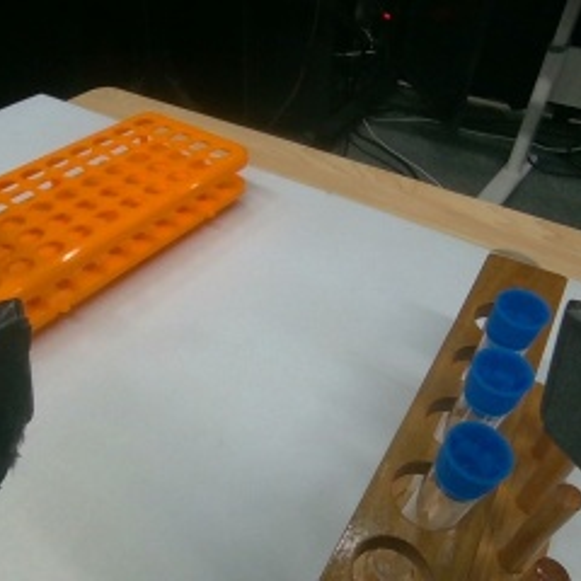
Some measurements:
Prompt: If this photo were printed on thin paper and viewed from the printed side, on which side would the blue cap at (475, 453) be: right or left?
Response: right

Prompt: To push the blue cap at (475, 453) off the farther of the photo's left and right edges, which side of it do I poke, left or right?
Response: right

